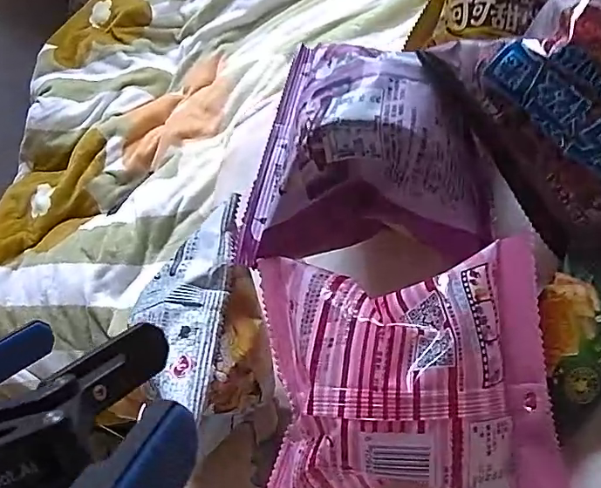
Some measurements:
Is it the case that the spot at pixel (570, 298) is closer to the camera than the spot at pixel (304, 240)?
Answer: yes
Guess how far the spot at pixel (563, 297) is from the lens. I need it in m. Digits only.
Answer: 0.184
Do you think the spot at pixel (293, 424) or the spot at pixel (88, 114) is closer to the camera?
Answer: spot at pixel (293, 424)
How far is the spot at pixel (552, 162) from me, looking through this camera? I need it in m. Digits only.
Answer: 0.184
the depth at the spot at pixel (21, 174)? I need it in m. Digits only.
Answer: 0.971
Distance from the spot at pixel (88, 114) to the spot at pixel (563, 297)? I need it in m. Digits only.
Answer: 0.957
